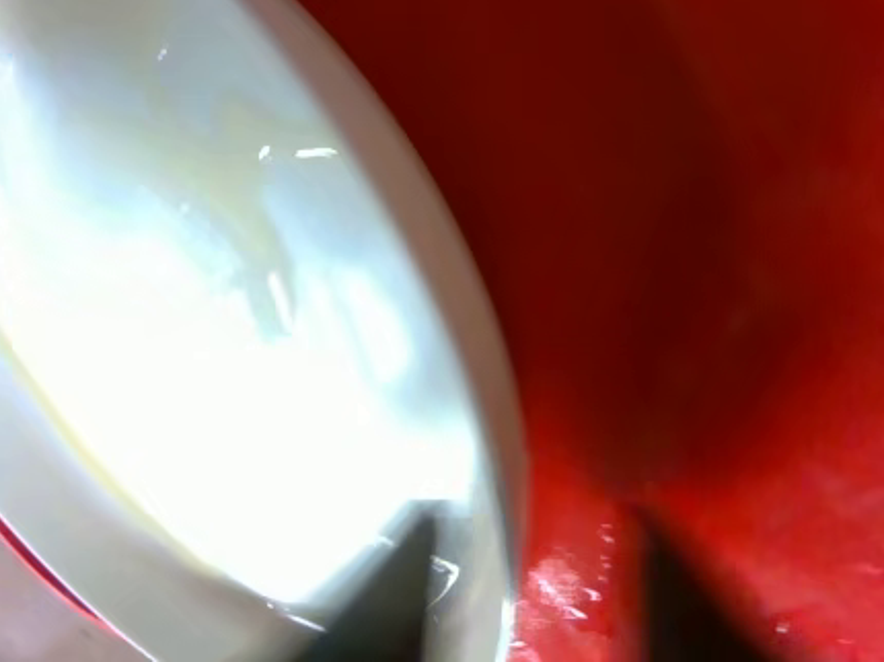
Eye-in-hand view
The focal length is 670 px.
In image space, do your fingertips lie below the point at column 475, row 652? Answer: No.
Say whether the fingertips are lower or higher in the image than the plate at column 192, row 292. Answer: In the image, the fingertips appear lower than the plate at column 192, row 292.
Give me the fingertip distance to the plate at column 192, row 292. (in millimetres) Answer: It measures 73 millimetres.
